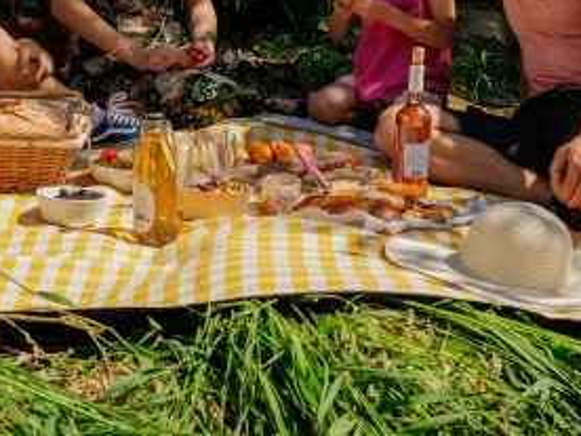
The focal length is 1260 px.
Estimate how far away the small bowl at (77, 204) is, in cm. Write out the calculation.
Edges: (36, 201), (110, 201)
True size ≈ 22.0 cm
Apparent size = 110 − 36 = 74 px
Distance = focal length × true size ÷ apparent size = 1260 × 22.0 ÷ 74 = 374.6 cm
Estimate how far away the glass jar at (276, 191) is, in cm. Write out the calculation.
Edges: (256, 194), (302, 194)
True size ≈ 14.2 cm
Apparent size = 302 − 256 = 46 px
Distance = focal length × true size ÷ apparent size = 1260 × 14.2 ÷ 46 = 389.0 cm
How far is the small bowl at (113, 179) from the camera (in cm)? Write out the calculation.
Edges: (90, 174), (133, 182)
True size ≈ 14.2 cm
Apparent size = √((133 − 90)² + (182 − 174)²) = 44 px
Distance = focal length × true size ÷ apparent size = 1260 × 14.2 ÷ 44 = 406.6 cm
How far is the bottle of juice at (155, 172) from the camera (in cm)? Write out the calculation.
Edges: (156, 114), (156, 247)
True size ≈ 37.1 cm
Apparent size = 247 − 114 = 133 px
Distance = focal length × true size ÷ apparent size = 1260 × 37.1 ÷ 133 = 351.5 cm
